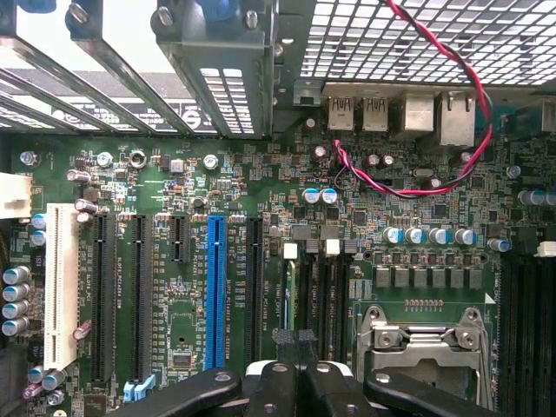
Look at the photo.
Prompt: Estimate how far from the lens pixel x=528, y=22 is. Use cm.
Response: 10.4 centimeters

Prompt: Distance from camera to pixel x=502, y=291: does it exceed 8 centimeters? Return a boolean.
Response: true

Prompt: In this photo, does pixel x=517, y=270 lie less than 40 centimeters from the point the shot was taken from? Return a boolean.
Response: true

Prompt: Which has the larger depth value, pixel x=460, y=79 or pixel x=97, y=134?
Response: pixel x=97, y=134

